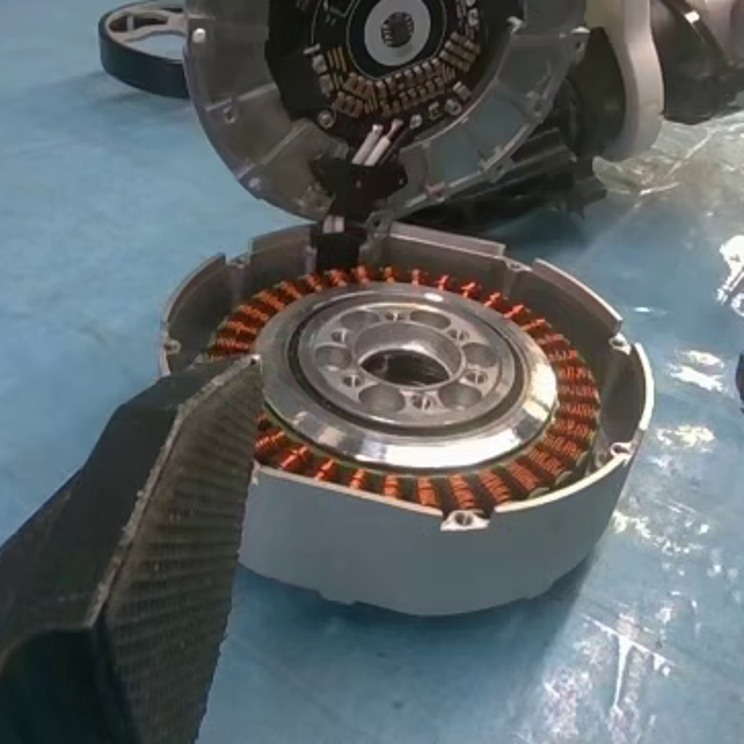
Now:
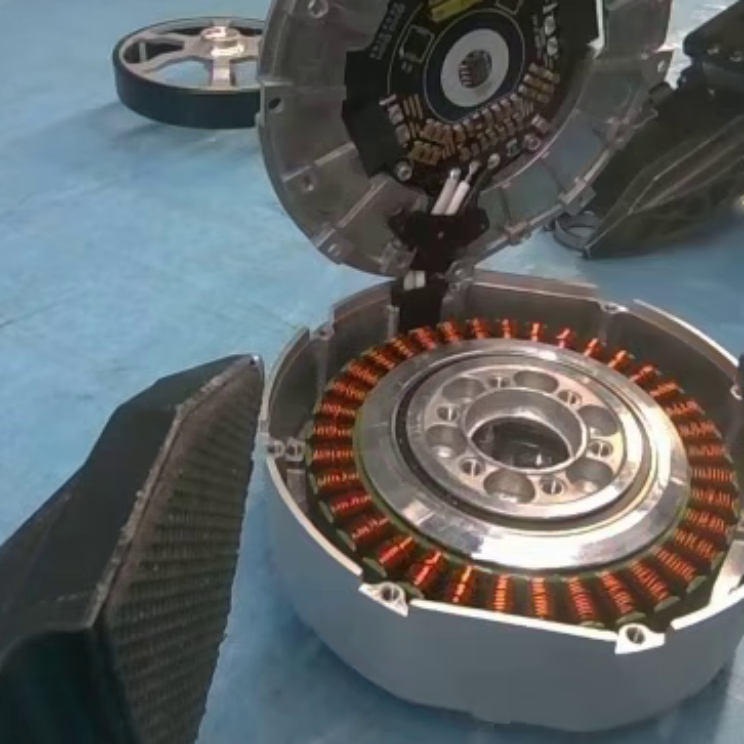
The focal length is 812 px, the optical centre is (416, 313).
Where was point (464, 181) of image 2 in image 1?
[385, 136]
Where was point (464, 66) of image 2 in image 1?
[386, 26]
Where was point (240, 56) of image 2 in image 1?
hidden
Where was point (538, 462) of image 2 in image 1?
[415, 383]
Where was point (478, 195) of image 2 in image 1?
[398, 151]
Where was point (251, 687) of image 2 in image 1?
hidden
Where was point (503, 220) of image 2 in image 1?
[422, 178]
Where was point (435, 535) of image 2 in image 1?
[305, 432]
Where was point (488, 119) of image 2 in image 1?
[410, 80]
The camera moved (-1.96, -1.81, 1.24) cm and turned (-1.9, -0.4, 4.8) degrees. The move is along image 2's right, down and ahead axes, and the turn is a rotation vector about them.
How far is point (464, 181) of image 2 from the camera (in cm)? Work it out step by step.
Match in image 1: (385, 136)
Lens distortion: small
Without the rotation = (385, 136) rotated by (1.9, 0.4, -4.8) degrees = (375, 111)
Disparity in x = 375 − 464 = -89 px
Pixels from centre = 375 − 416 = -41 px
Depth = (focal length × move right − pixels from centre × move ahead) / disparity = (812 × (-1.96) − (-41) × 1.24) / (-89) = (-1591.52 − (-50.84)) / (-89) = -1540.68 / (-89) = 17.3 cm
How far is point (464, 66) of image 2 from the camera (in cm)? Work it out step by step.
Match in image 1: (386, 26)
Lens distortion: small
Without the rotation = (386, 26) rotated by (1.9, 0.4, -4.8) degrees = (366, -1)
Disparity in x = 366 − 464 = -98 px
Pixels from centre = 366 − 416 = -50 px
Depth = (focal length × move right − pixels from centre × move ahead) / disparity = (812 × (-1.96) − (-50) × 1.24) / (-98) = (-1591.52 − (-62)) / (-98) = -1529.52 / (-98) = 15.6 cm
